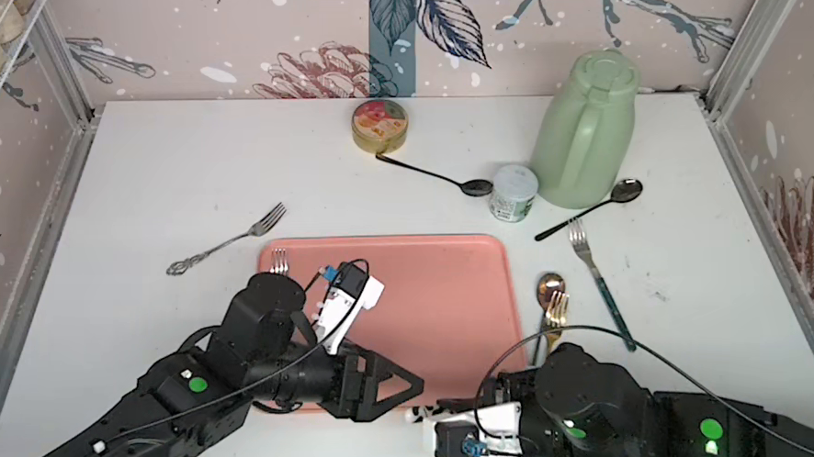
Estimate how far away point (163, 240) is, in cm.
104.6
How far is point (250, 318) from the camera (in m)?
0.588
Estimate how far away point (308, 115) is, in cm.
124.1
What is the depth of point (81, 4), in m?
1.108
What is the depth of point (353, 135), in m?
1.177
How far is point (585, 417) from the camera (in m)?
0.505
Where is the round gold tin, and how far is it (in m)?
(378, 128), 1.156 m
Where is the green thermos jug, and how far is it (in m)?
(583, 136), 0.919 m
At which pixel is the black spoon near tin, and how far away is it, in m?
(471, 186), 1.114 m
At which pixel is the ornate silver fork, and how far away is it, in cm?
(254, 231), 106.2 cm
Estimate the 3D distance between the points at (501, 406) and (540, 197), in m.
0.546
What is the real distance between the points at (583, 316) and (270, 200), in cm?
50.8
